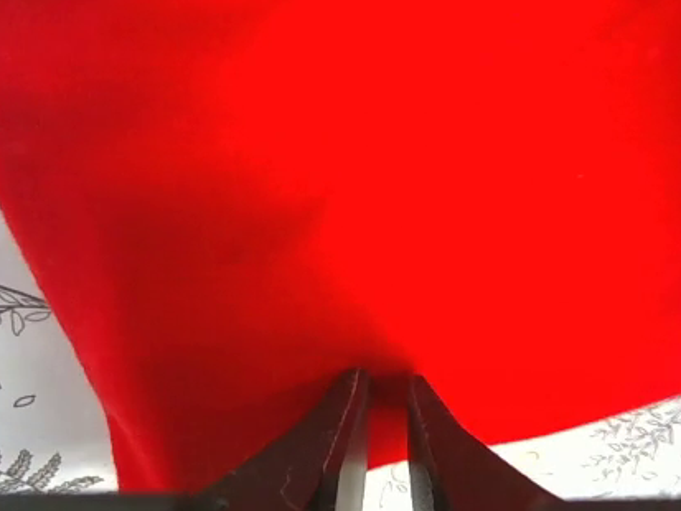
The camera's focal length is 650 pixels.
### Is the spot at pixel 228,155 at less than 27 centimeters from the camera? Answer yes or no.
yes

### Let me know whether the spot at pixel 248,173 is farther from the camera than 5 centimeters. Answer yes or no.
yes

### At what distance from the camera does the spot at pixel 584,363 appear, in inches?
6.4 inches

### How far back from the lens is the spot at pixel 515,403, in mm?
162 millimeters

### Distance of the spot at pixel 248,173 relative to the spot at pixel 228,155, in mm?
5 millimeters

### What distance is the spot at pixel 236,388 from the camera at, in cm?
13.5 centimeters

